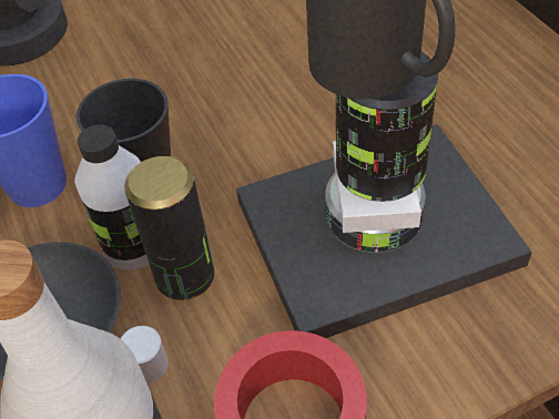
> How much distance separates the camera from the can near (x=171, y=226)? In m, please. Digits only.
0.576
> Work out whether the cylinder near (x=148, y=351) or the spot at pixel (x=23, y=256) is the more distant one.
cylinder near (x=148, y=351)
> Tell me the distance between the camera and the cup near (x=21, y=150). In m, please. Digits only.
0.667
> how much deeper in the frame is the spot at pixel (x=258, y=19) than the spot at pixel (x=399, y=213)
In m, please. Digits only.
0.295
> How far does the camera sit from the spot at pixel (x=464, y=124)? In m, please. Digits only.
0.771
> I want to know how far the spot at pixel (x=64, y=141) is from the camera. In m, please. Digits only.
0.792
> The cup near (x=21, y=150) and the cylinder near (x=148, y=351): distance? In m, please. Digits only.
0.220
